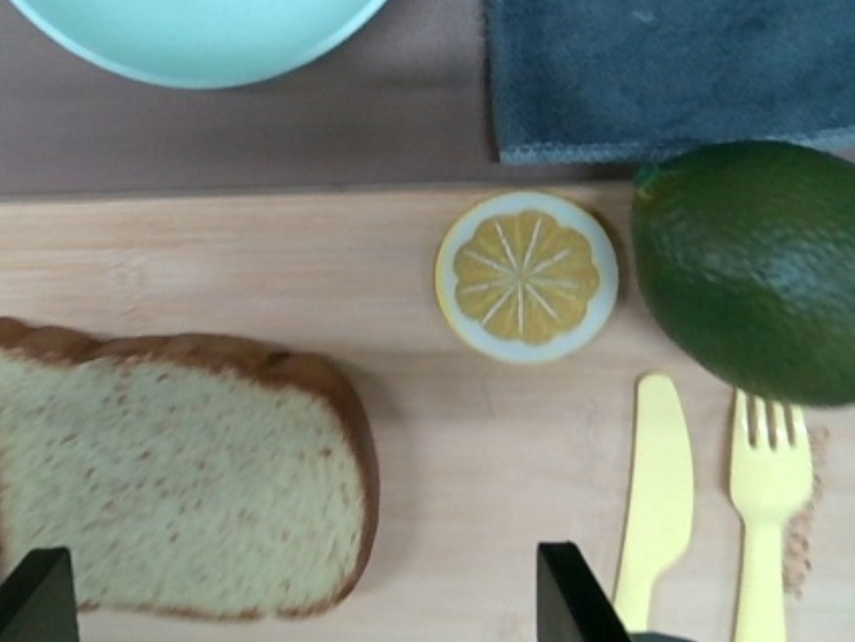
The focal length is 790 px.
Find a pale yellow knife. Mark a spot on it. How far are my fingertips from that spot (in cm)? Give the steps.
Where the fingertips would meet: pixel (307, 555), depth ~ 16.4 cm
Pale yellow knife: pixel (655, 495), depth ~ 27.5 cm
Ahead = object depth - fingertip depth = 27.5 - 16.4 = 11.1 cm
Right of the fingertips ~ 11.5 cm
Down from the fingertips ~ 1.9 cm
Distance = sqrt(ahead**2 + right**2 + down**2) = sqrt(11.1**2 + 11.5**2 + 1.9**2) = 16.1 cm
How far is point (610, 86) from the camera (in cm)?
24.1
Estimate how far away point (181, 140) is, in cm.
26.7
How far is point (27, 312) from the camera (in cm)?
28.4
